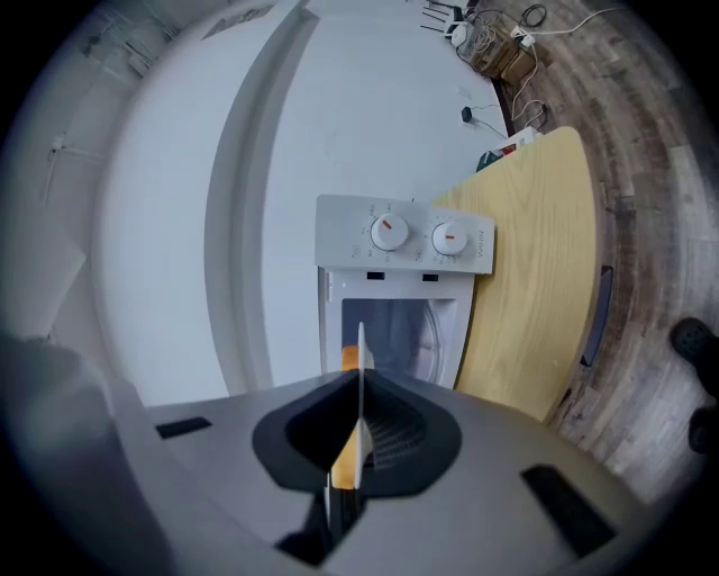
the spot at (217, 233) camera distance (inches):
21.6
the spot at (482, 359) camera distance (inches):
9.3
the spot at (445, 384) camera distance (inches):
10.9
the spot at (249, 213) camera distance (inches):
24.8
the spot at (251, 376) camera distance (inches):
29.7
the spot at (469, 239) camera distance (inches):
7.9
